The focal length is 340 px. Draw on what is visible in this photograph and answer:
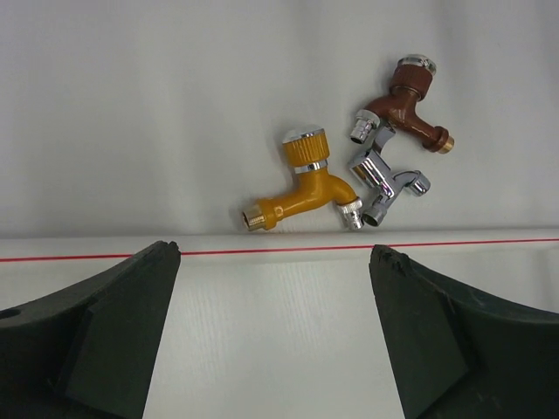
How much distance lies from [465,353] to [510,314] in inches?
0.49

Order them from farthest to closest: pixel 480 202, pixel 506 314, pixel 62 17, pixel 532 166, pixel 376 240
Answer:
pixel 532 166, pixel 480 202, pixel 376 240, pixel 62 17, pixel 506 314

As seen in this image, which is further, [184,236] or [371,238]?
[371,238]

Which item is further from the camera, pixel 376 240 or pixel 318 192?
pixel 376 240

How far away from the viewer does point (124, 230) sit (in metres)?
0.268

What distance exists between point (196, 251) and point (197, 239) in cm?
1.0

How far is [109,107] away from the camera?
26.7 centimetres

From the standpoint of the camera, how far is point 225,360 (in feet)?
0.955

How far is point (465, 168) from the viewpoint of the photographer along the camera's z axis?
0.389 m

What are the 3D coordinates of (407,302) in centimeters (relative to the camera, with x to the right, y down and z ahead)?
(4.0, 2.8, 10.6)

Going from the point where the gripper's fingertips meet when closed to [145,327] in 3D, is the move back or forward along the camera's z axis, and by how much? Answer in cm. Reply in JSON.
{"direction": "back", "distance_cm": 3.5}

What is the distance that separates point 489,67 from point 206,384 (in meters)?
0.462

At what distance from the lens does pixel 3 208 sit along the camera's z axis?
24.2 cm

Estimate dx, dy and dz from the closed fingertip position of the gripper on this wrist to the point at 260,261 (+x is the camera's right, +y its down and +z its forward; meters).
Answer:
(-0.014, 0.026, 0.152)

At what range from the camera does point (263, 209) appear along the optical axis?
28.3cm

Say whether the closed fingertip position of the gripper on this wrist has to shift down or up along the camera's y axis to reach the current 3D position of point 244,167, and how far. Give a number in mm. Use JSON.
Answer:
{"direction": "up", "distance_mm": 57}

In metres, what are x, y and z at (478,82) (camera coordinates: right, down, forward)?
(0.233, -0.152, 0.400)

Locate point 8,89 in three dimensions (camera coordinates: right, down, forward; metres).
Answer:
(-0.197, -0.088, 0.245)

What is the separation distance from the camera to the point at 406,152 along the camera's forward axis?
36.1 centimetres

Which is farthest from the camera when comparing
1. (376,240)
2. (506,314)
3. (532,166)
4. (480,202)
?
(532,166)

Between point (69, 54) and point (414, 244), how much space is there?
1.128ft

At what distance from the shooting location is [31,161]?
0.249m

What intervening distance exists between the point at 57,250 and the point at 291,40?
0.880 ft

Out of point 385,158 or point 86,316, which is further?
point 385,158

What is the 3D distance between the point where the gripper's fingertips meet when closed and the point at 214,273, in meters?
0.154

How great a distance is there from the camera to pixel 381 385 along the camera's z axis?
0.343 meters

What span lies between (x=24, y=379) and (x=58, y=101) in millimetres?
256
